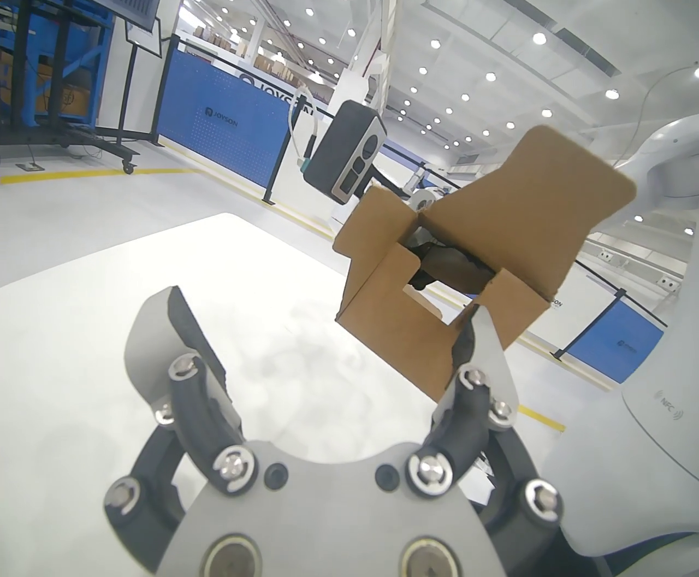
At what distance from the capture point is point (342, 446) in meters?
0.307

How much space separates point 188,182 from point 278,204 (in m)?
1.015

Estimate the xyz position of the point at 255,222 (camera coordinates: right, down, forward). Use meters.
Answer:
(-0.745, -0.675, 2.492)

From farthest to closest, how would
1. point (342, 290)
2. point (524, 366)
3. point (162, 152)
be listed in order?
point (162, 152)
point (524, 366)
point (342, 290)

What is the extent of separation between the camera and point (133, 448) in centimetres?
20.4

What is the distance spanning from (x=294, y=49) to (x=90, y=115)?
453.9cm

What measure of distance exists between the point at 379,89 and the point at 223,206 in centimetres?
482.8

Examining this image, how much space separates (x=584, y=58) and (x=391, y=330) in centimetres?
536.4

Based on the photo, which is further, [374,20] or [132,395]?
[374,20]

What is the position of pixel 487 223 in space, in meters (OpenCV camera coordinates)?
(0.067, -0.030, 0.111)

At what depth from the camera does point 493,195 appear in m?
0.101

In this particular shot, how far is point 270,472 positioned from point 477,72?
6.405m

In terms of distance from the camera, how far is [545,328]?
126.91 inches

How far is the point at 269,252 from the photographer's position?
2.085ft

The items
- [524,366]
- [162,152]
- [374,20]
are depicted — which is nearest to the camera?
[524,366]

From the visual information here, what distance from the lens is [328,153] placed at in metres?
0.191

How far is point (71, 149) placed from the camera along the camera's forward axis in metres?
1.910

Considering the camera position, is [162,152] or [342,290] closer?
[342,290]

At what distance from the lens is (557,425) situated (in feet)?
6.313

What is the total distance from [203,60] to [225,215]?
316.2 centimetres

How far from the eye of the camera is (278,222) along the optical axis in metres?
2.832

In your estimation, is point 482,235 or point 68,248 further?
point 68,248

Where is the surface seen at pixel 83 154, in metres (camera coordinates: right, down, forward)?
(-2.022, -1.121, 1.949)
